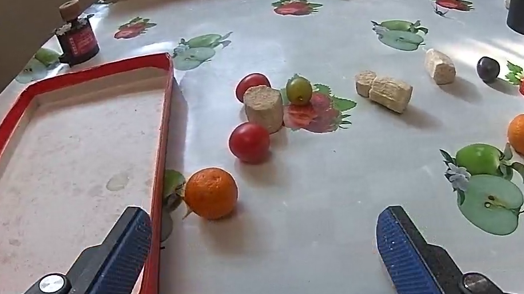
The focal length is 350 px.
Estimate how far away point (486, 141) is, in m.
0.265
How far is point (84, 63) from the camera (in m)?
0.484
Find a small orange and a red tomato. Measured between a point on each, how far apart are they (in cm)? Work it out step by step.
Small orange: at (209, 194), depth: about 22.7 cm
Red tomato: at (250, 140), depth: about 27.0 cm
Offset across the image: about 4.2 cm
Depth offset = 27.0 - 22.7 = 4.3 cm
Straight-line distance = sqrt(offset across the image^2 + depth offset^2) = sqrt(4.2^2 + 4.3^2) = 6.0 cm
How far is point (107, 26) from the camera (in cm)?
59.0
